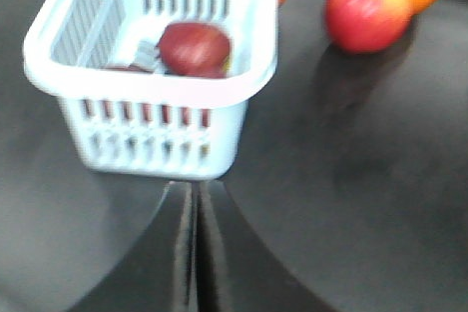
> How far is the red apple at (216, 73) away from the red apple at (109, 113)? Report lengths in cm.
Around 12 centimetres.
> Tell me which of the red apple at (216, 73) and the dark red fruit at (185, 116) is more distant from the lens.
That would be the red apple.
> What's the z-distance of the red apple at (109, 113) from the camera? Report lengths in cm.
It's about 43 centimetres away.
